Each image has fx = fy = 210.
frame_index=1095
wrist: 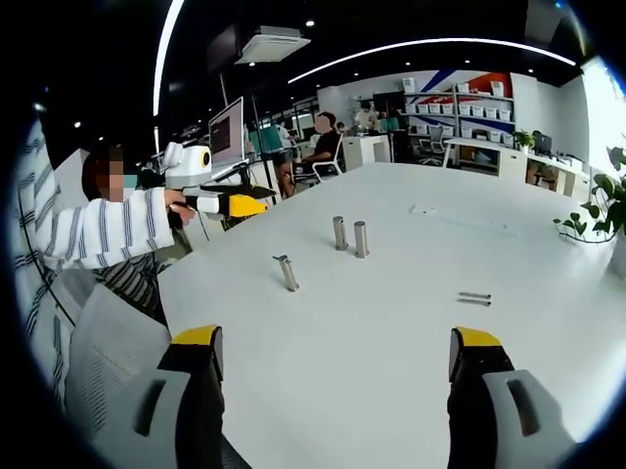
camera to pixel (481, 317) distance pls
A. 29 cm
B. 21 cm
B
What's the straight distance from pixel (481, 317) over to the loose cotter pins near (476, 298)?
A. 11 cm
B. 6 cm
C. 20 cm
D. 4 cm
D
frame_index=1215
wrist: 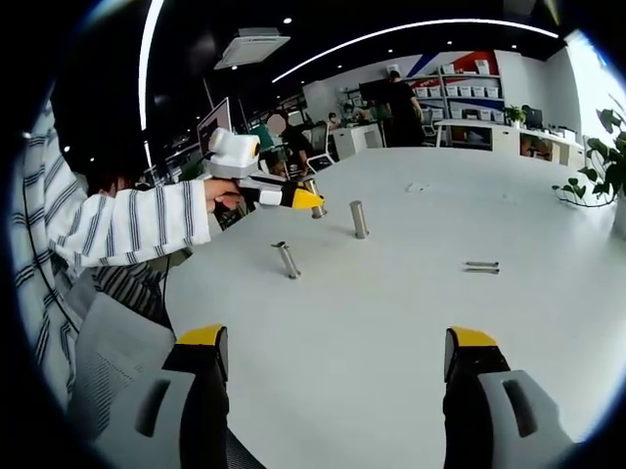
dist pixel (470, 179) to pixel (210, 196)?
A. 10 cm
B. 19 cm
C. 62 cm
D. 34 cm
C
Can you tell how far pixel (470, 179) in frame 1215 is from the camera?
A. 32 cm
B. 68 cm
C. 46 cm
C
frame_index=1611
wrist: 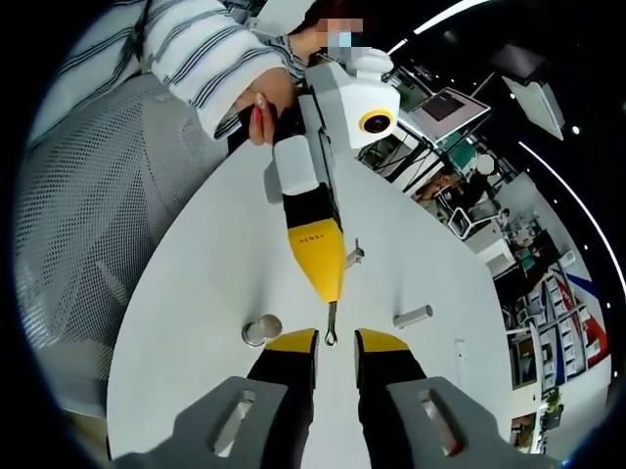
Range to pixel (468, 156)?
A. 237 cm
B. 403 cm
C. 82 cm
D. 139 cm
D
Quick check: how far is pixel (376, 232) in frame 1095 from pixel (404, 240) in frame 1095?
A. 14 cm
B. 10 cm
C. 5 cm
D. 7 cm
D
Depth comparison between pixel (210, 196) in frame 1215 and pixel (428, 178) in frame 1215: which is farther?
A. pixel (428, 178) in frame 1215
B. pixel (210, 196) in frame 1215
A
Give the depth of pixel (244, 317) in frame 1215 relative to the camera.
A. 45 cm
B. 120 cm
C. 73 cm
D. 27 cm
D
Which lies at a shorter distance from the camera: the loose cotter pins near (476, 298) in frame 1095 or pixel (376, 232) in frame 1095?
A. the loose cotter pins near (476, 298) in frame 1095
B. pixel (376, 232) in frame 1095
A
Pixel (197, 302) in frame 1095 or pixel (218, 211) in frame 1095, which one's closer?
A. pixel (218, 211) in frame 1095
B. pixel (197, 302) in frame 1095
A
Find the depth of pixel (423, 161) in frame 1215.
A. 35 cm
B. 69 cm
B
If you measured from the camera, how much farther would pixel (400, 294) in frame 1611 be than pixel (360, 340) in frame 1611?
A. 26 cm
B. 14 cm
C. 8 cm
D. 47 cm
A
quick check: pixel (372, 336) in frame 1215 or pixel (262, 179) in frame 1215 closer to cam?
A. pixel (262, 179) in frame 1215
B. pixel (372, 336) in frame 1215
B
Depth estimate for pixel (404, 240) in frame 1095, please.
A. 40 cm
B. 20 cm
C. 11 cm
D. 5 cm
A
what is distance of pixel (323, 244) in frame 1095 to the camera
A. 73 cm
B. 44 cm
B
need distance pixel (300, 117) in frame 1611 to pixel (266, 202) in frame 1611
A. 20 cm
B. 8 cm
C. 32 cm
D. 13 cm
A
